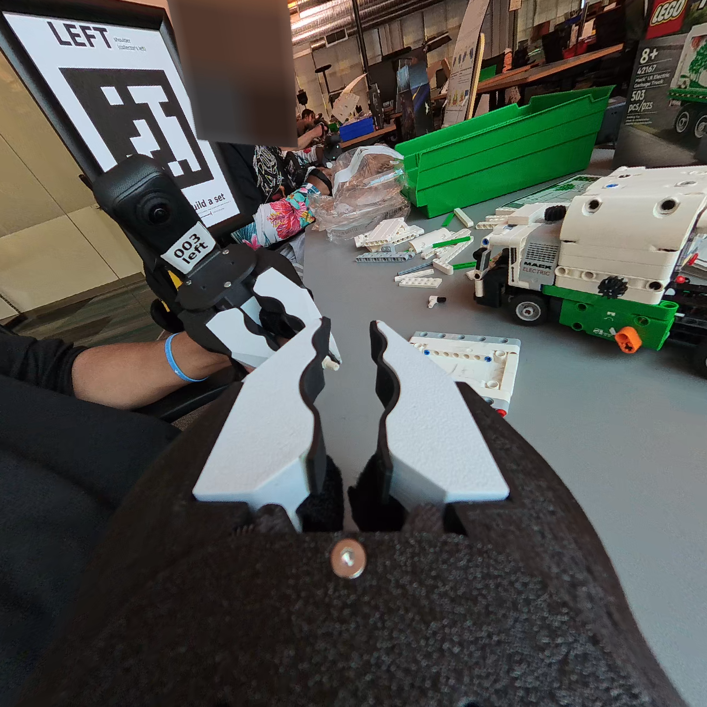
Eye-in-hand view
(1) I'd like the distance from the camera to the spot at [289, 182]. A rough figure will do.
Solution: 97 cm
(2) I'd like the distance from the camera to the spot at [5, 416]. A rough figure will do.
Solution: 23 cm
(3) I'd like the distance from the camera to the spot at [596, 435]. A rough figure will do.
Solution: 17 cm
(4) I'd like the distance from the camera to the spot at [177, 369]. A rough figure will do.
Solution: 34 cm
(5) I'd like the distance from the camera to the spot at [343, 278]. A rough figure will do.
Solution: 43 cm
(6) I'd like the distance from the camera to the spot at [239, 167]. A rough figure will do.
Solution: 85 cm
